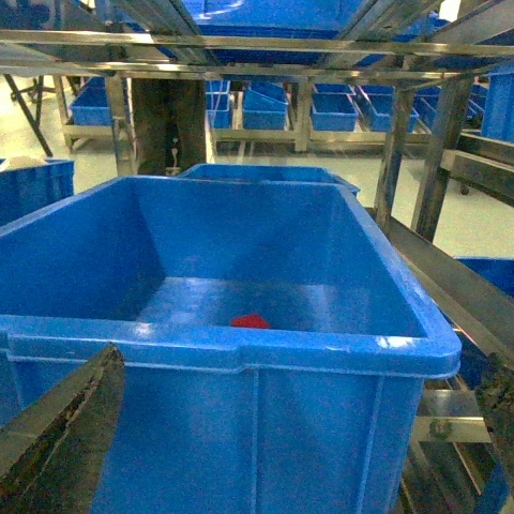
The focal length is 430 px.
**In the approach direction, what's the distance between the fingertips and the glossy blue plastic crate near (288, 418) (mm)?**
~89 millimetres

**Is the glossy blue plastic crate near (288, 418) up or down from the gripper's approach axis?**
down

